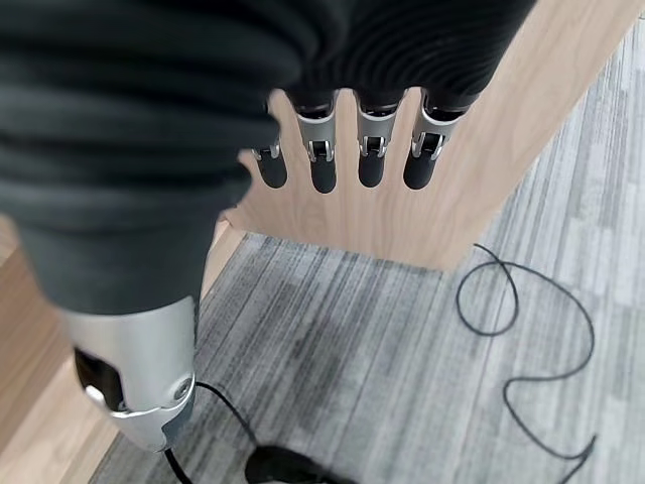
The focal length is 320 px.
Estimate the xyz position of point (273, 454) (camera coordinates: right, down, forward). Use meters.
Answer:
(-0.052, 0.312, 0.503)

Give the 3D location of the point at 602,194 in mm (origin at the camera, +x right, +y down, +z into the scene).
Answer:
(636, -136, 677)

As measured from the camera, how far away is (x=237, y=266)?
2.182 feet

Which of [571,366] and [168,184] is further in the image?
[571,366]

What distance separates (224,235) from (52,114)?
1.994 feet

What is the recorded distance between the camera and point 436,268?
571 millimetres

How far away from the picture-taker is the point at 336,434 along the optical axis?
0.52 metres

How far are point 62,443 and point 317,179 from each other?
0.60m

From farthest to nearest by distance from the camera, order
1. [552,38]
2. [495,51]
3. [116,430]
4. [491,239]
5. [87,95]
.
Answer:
[491,239], [116,430], [552,38], [495,51], [87,95]

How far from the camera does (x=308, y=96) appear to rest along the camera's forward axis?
0.10 m

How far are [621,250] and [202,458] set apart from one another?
870 mm

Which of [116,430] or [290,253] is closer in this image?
[116,430]

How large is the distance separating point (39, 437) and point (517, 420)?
760 millimetres

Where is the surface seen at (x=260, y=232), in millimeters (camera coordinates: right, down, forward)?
(-92, -50, 633)

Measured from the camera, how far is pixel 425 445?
0.51 metres

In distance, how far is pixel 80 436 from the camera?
0.49m

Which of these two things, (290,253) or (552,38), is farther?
(290,253)

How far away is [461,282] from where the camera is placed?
2.010 feet

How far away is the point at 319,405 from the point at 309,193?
35.6cm

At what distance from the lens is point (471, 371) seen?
0.55m

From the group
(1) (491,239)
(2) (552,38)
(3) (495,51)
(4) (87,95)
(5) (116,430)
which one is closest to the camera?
(4) (87,95)

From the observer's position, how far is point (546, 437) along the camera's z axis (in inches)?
19.53

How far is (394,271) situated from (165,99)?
24.54 inches
